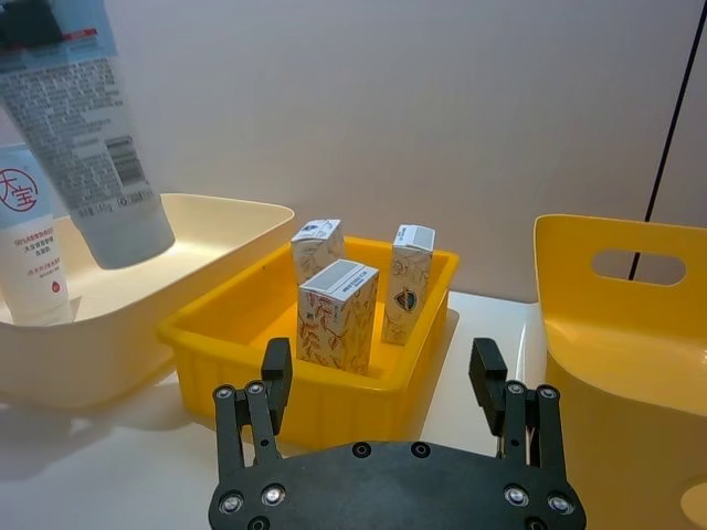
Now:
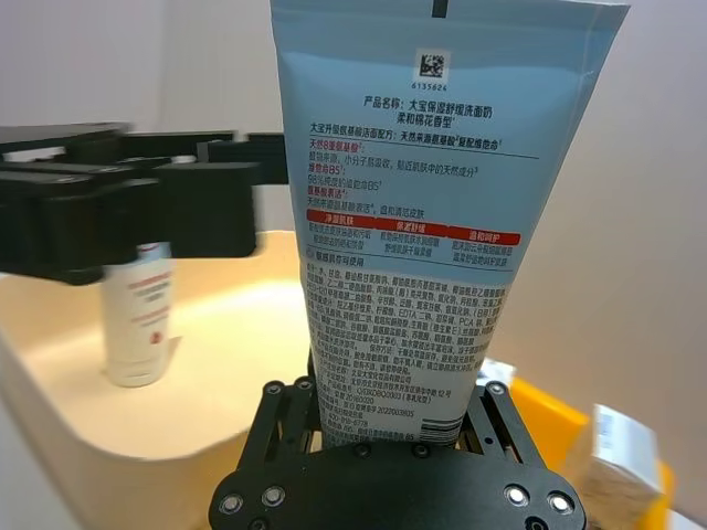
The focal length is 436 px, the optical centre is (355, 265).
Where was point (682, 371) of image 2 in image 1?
[459, 198]
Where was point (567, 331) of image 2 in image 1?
[386, 198]
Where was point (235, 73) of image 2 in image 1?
hidden
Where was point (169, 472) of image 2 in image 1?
[96, 331]
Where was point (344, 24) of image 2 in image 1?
out of view
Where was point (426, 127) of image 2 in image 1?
out of view
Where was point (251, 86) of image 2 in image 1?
hidden
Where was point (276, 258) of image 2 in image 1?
hidden
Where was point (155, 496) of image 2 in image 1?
[91, 356]
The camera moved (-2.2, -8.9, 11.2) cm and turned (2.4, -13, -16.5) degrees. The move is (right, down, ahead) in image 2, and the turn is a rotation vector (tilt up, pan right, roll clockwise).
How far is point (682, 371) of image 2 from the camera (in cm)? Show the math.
Match in image 1: (459, 198)
Lens distortion: small
Without the rotation = (459, 198) rotated by (-2.4, 13, 16.5) degrees = (583, 261)
Parallax in y = 261 - 371 = -110 px
Pixels from centre = 261 - 265 = -4 px
Depth = (focal length · move down - pixels from centre · move ahead) / parallax = (436 · (-8.9) - (-4) · 11.2) / (-110) = (-3880.4 - (-44.8)) / (-110) = -3835.6 / (-110) = 34.9 cm
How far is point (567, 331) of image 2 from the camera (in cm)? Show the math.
Match in image 1: (386, 198)
Lens distortion: small
Without the rotation = (386, 198) rotated by (-2.4, 13, 16.5) degrees = (503, 240)
Parallax in y = 240 - 331 = -91 px
Pixels from centre = 240 - 265 = -25 px
Depth = (focal length · move down - pixels from centre · move ahead) / parallax = (436 · (-8.9) - (-25) · 11.2) / (-91) = (-3880.4 - (-280)) / (-91) = -3600.4 / (-91) = 39.6 cm
